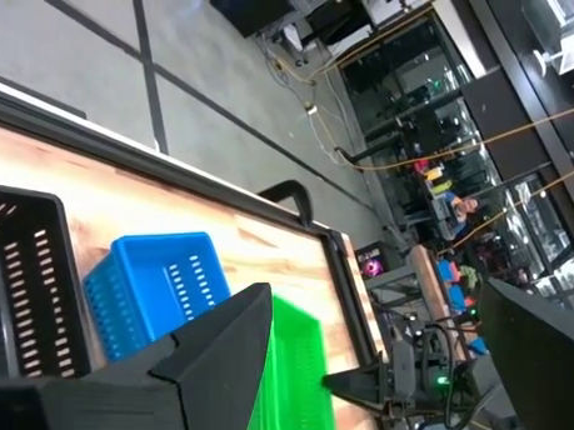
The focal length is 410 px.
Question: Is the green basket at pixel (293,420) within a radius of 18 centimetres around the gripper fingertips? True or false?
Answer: false

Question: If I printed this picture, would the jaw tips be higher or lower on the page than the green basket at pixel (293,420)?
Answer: higher

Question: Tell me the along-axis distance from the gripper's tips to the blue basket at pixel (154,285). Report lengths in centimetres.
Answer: about 25.9 centimetres

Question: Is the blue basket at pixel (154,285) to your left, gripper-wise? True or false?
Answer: true

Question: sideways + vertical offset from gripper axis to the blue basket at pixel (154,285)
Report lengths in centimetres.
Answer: left by 19.3 centimetres; down by 13.4 centimetres

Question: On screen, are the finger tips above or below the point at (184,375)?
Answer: above

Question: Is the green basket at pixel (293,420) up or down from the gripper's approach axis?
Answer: down

